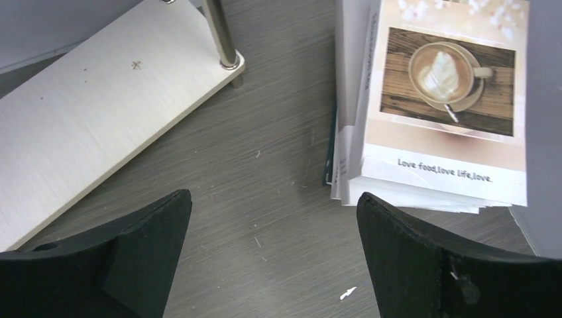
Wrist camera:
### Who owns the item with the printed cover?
I can't tell who owns it from the photo.

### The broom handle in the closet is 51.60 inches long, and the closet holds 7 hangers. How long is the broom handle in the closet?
The broom handle is 51.60 inches long.

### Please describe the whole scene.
Two black gripper fingers reach in from the bottom over a scuffed grey surface. On the right is a stack that looks like books, and the top cover shows a cup of coffee on a wooden table. On the left is a flat white panel with a metal post beside it.

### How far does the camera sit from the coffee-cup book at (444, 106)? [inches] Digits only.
11

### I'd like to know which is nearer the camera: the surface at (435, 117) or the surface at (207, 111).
surface at (435, 117)

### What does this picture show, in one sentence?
It shows a robot gripper's view of a grey surface with a book-like stack on the right and a white panel with a metal post on the left.

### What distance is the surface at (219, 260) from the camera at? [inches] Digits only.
17

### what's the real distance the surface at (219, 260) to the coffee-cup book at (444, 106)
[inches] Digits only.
14

